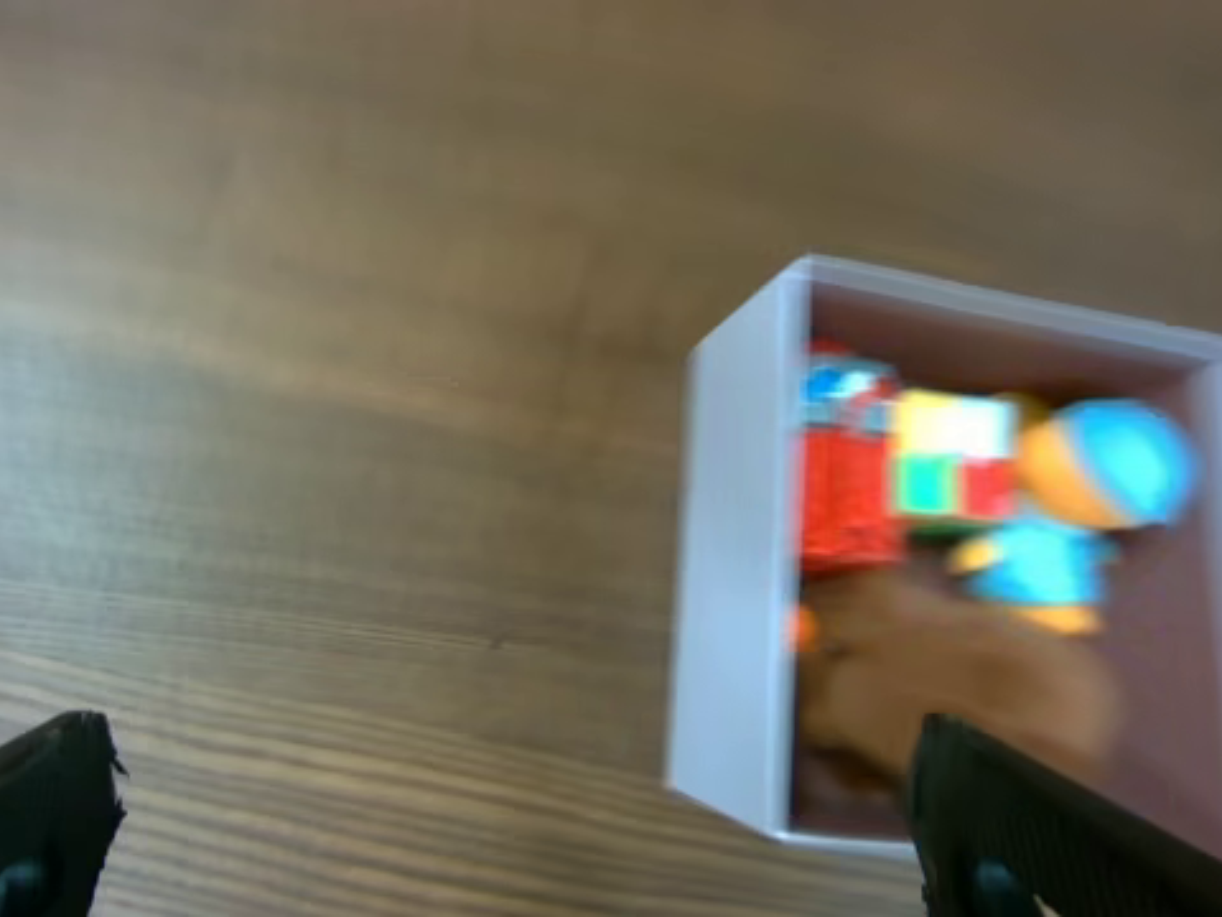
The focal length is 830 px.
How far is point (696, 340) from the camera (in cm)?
37.4
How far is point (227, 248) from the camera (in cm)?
34.6
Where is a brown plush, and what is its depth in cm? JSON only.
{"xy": [917, 653], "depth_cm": 29.1}
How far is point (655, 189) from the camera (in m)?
0.386
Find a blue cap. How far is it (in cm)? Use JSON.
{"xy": [1134, 449], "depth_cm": 30.9}
